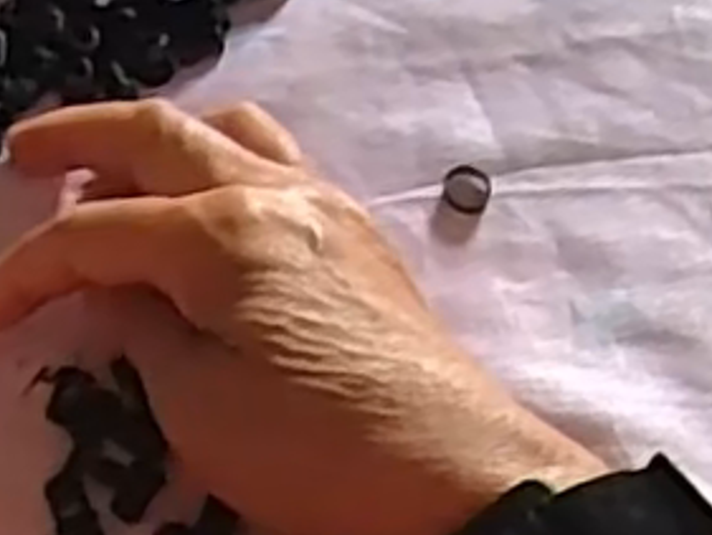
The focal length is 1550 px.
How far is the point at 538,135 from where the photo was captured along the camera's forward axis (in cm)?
42.9

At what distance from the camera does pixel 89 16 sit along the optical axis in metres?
0.429

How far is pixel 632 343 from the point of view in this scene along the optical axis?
1.334ft

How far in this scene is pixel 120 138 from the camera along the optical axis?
38.5 cm

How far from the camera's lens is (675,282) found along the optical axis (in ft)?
1.359

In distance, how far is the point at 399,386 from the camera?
32.2 centimetres

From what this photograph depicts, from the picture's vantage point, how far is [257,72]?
0.432 metres

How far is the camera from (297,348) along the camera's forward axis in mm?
325

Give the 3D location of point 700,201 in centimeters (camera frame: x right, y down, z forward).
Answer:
(9.4, -1.8, 42.6)

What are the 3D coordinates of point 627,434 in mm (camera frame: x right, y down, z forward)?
(68, 42, 392)

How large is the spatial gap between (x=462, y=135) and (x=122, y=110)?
98 mm

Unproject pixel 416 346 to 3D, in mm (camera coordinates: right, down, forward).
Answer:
(13, 17, 336)

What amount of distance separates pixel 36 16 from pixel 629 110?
169 millimetres

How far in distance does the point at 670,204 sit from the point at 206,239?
148 mm

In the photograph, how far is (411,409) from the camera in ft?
1.053

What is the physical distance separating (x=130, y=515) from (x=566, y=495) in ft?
0.378

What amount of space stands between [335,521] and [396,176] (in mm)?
124

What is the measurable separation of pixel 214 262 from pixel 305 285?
0.067ft
